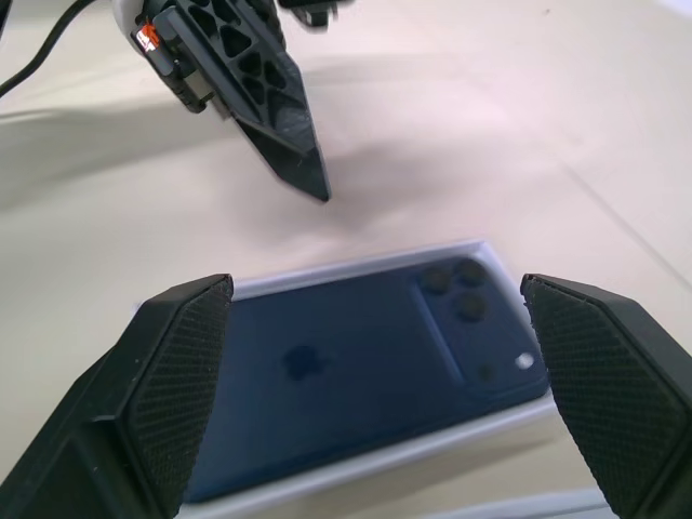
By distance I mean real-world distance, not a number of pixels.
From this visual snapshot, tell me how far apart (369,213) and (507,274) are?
3.24 inches

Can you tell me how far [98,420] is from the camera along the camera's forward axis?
5.5 centimetres

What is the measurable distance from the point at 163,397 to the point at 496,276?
0.182 m

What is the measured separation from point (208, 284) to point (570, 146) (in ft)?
0.996

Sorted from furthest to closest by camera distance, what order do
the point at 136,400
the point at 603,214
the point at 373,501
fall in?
the point at 603,214, the point at 373,501, the point at 136,400

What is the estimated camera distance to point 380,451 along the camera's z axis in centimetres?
15.8

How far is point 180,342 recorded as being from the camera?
71 millimetres

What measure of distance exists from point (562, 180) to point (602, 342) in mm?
241

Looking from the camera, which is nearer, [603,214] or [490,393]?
[490,393]

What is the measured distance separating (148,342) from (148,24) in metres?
0.147

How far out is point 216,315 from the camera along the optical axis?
0.298ft

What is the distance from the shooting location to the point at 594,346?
0.074 meters

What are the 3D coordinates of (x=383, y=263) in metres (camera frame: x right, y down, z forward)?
(0.022, 0.002, 0.216)

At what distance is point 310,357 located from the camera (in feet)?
0.590

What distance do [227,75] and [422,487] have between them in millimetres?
165

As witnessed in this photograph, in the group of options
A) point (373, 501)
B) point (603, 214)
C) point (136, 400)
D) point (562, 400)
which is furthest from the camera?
point (603, 214)

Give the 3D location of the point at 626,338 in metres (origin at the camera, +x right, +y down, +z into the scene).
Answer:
(0.046, 0.013, 0.067)

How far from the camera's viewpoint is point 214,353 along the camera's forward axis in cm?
8.8

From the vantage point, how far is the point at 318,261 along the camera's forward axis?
0.717 ft

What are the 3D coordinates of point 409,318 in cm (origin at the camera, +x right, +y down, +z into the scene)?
(3.1, 2.7, 19.3)

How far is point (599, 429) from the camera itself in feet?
0.237

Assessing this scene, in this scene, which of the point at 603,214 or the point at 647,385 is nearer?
the point at 647,385
